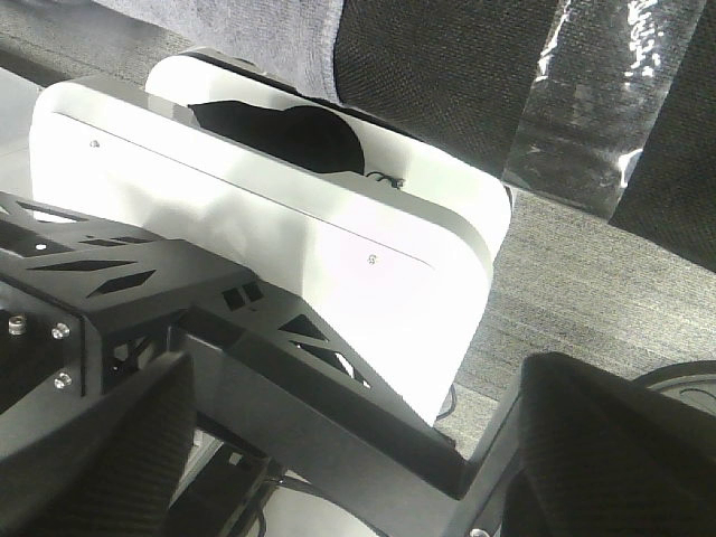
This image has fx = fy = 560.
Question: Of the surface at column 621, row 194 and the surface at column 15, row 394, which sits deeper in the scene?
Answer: The surface at column 15, row 394

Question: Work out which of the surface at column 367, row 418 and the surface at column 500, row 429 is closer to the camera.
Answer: The surface at column 500, row 429

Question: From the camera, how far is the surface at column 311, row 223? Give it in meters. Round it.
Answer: 0.46 metres

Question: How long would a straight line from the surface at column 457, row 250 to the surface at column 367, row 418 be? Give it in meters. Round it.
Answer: 0.17 metres

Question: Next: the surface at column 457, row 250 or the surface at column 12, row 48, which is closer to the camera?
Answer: The surface at column 457, row 250

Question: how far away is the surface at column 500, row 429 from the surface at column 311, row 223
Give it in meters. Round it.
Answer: 0.26 metres

